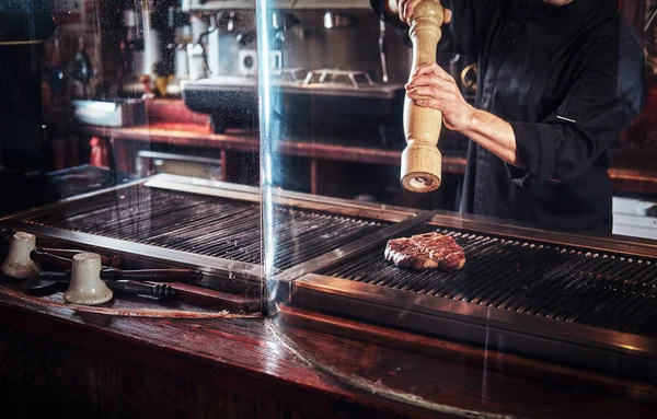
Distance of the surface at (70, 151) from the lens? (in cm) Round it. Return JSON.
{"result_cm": 268}

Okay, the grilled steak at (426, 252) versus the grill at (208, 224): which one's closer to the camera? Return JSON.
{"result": "grilled steak"}

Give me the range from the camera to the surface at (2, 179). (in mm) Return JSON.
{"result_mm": 2573}

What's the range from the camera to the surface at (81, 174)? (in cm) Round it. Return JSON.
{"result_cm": 277}

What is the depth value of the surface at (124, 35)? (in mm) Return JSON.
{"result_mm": 2375}

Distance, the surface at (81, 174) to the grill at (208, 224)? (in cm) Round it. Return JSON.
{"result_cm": 48}

